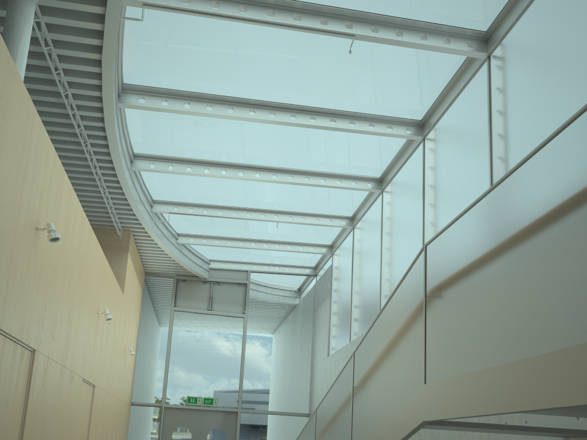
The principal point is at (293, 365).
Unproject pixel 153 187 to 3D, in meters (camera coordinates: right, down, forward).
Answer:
(-2.70, -3.44, 9.37)

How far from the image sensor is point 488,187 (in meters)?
5.61

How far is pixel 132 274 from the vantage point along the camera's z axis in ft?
35.9

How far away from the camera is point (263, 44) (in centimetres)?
589

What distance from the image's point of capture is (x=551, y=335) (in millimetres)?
2132

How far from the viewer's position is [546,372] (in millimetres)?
2119

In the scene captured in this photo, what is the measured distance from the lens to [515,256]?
2428 millimetres

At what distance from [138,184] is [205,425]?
6.32 metres

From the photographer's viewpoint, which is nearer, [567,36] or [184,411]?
[567,36]

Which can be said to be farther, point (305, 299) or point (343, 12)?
point (305, 299)

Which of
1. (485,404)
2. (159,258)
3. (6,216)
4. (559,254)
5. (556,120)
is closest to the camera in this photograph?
(559,254)

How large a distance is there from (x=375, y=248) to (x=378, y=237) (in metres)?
0.22

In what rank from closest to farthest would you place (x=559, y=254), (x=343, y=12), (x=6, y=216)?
1. (x=559, y=254)
2. (x=6, y=216)
3. (x=343, y=12)

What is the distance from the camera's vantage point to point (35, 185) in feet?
15.0

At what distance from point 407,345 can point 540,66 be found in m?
3.49

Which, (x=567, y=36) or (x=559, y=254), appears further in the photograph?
(x=567, y=36)

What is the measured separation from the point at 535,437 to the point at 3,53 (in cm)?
539

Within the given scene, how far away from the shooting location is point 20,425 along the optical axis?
481 centimetres

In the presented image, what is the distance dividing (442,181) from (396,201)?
166cm

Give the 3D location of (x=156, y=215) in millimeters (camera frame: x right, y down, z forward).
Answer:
(-2907, -3191, 10355)

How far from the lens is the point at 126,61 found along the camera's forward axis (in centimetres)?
612

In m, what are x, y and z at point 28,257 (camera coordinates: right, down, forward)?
(-2.48, -1.01, 4.56)

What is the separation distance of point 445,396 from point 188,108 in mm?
5877
